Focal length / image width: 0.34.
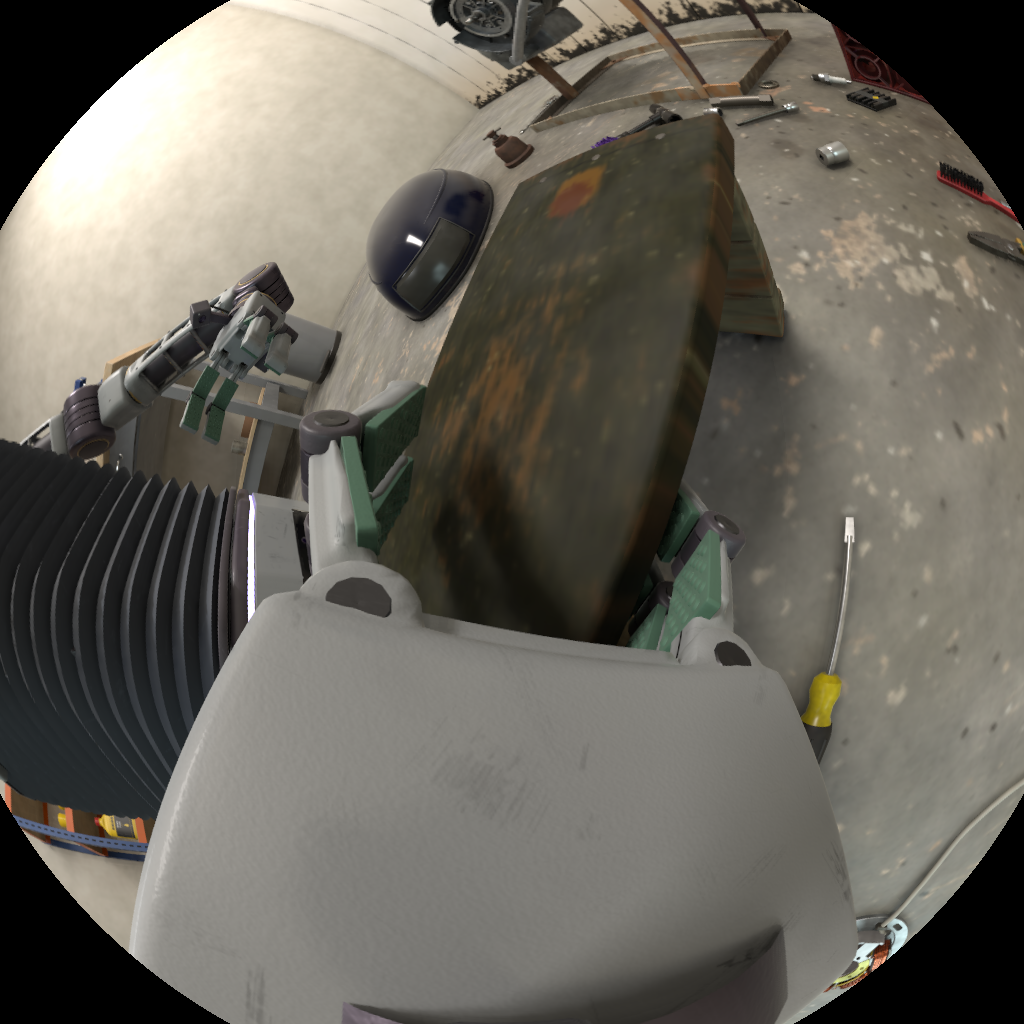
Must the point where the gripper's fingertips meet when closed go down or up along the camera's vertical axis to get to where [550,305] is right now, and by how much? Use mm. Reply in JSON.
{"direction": "up", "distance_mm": 72}

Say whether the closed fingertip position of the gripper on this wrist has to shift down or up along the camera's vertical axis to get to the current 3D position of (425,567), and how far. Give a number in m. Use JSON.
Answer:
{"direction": "down", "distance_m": 0.034}

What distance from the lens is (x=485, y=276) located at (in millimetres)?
165

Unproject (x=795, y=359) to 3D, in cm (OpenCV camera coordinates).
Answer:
(21.3, -11.5, 18.7)

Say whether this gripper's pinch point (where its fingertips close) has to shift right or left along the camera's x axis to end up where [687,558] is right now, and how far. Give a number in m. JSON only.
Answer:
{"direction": "right", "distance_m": 0.048}

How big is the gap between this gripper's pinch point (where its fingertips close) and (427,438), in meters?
0.070

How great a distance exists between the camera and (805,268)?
0.172 metres

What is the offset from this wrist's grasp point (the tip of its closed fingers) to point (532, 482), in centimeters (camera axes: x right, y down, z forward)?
(0.3, 0.0, -1.5)

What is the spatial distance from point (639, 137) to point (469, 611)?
0.241 metres

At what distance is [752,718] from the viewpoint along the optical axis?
0.112 ft

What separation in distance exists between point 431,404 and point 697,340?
0.135 metres

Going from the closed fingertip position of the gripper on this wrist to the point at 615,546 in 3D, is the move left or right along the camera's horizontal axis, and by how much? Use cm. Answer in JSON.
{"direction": "right", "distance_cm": 2.3}

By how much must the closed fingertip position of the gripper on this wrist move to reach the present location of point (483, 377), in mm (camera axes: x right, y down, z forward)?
(-16, -49, 17)

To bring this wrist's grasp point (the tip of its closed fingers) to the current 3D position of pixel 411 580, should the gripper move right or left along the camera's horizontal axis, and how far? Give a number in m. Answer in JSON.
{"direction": "left", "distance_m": 0.051}

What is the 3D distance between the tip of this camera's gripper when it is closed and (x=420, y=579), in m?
0.066

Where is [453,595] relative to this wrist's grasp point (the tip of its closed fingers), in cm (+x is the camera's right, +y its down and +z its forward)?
(-2.6, 4.2, 0.6)

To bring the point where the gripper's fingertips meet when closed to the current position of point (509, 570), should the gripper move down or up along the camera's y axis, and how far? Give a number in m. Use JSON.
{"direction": "down", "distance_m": 0.029}

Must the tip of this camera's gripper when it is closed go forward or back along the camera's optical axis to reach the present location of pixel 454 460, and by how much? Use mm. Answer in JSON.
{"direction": "forward", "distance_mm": 21}

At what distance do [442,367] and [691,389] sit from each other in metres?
0.134

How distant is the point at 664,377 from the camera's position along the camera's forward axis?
0.275 ft
